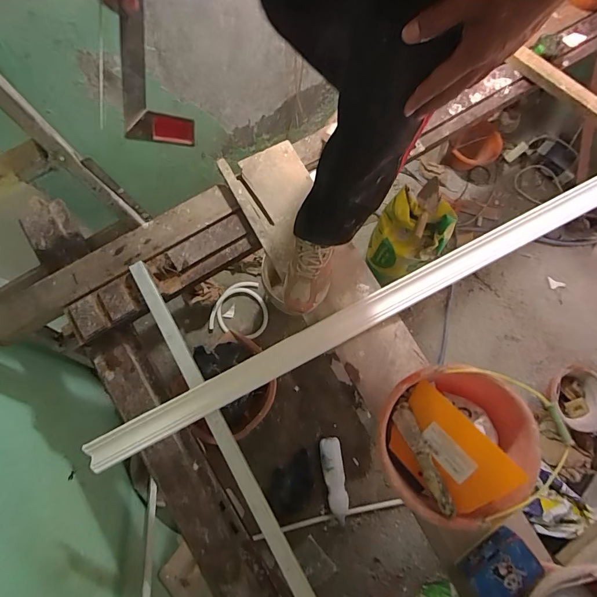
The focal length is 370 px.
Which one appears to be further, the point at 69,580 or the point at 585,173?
the point at 585,173

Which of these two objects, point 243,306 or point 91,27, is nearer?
point 91,27

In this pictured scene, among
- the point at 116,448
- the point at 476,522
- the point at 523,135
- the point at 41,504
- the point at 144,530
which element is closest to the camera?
the point at 476,522

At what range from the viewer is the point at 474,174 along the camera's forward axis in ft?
6.152

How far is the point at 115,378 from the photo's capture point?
3.138ft

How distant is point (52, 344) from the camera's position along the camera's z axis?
4.427 ft

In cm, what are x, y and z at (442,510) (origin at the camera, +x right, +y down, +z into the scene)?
(24.8, 36.6, 62.9)

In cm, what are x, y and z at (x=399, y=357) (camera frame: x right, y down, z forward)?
(24.2, 14.1, 87.2)

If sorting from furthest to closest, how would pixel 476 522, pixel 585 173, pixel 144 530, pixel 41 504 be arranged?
1. pixel 585 173
2. pixel 144 530
3. pixel 41 504
4. pixel 476 522

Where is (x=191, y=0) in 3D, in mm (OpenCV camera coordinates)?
(-271, -757, 927)

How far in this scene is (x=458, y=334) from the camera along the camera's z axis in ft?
5.551

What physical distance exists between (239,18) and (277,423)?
1.477 m

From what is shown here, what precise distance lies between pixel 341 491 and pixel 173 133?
56.99 inches

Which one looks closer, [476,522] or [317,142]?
[476,522]

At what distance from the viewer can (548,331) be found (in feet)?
5.495

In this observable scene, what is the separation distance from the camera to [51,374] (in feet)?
4.183

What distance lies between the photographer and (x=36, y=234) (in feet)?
3.360

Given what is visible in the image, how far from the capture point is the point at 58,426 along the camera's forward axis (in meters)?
1.162

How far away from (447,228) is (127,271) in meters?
1.139

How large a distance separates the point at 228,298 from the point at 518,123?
5.711ft

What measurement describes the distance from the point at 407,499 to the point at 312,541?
3.669ft

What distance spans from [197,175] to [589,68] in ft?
5.255

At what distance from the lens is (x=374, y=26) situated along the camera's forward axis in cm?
39.6
